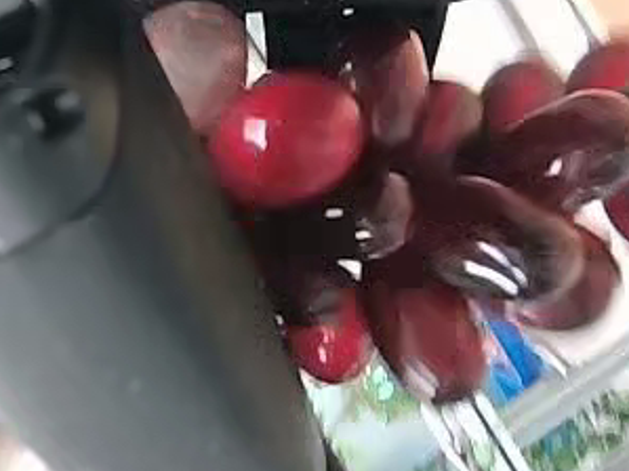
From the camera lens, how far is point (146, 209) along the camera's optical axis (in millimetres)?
63

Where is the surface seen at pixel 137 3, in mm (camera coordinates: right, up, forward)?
(-24, 31, 82)

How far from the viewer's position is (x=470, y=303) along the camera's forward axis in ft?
0.369

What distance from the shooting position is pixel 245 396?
0.268ft

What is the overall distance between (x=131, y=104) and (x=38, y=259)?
0.70 inches

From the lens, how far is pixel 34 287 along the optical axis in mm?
60

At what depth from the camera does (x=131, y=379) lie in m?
0.069

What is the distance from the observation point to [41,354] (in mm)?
63

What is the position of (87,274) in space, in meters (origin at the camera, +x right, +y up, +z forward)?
(-0.023, -0.004, 0.061)

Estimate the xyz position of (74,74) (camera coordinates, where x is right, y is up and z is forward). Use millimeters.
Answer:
(-22, 15, 54)

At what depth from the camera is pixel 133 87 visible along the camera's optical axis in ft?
0.200

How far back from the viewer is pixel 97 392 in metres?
0.068

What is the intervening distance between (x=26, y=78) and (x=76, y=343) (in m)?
0.028

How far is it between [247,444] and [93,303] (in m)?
0.032

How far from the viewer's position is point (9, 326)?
0.061 metres
